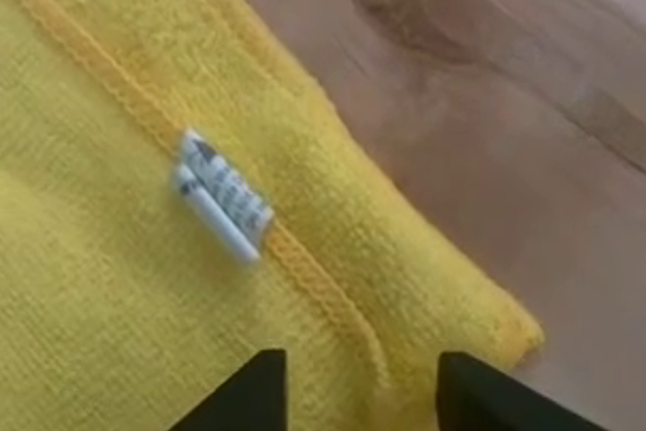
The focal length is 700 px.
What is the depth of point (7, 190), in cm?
12.3
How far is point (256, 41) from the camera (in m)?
0.13
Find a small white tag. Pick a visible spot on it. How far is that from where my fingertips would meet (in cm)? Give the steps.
Where the fingertips would meet: pixel (381, 380), depth ≈ 10.9 cm
Small white tag: pixel (222, 197), depth ≈ 11.6 cm
Ahead = object depth − fingertip depth = 11.6 − 10.9 = 0.7 cm
Right of the fingertips ≈ -2.6 cm
Down from the fingertips ≈ -2.9 cm
Distance = √(ahead² + right² + down²) = √(0.7² + (-2.6)² + (-2.9)²) = 4.0 cm
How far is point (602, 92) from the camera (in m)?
0.12
